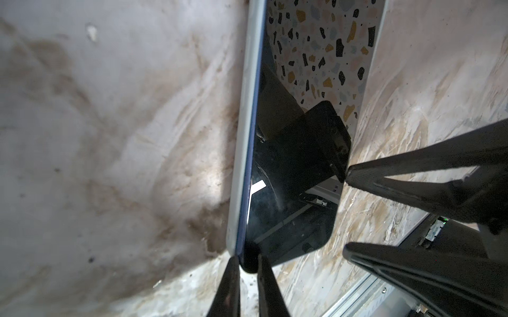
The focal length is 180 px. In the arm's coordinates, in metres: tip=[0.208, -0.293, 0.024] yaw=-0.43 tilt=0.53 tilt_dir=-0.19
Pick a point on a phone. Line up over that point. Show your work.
Phone: at (293, 138)
Going straight down, the gripper lands at: (244, 262)
Offset right in the image: about 0.031 m
Offset up in the image: about 0.062 m
Image right, in the arm's axes = (cos(yaw), sin(yaw)) = (cos(-0.43), sin(-0.43)) = (0.909, -0.417)
Image up, in the arm's axes = (-sin(yaw), cos(yaw)) = (0.417, 0.909)
Move = offset right * image right + offset up * image up = 0.031 * (0.909, -0.417) + 0.062 * (0.417, 0.909) = (0.054, 0.043) m
Goal = tip + move = (0.208, -0.293) + (0.054, 0.043) = (0.262, -0.250) m
Length of the move = sqrt(0.054^2 + 0.043^2) = 0.069 m
Lined up before moving (within 0.02 m)? 0.069 >= 0.02, so no
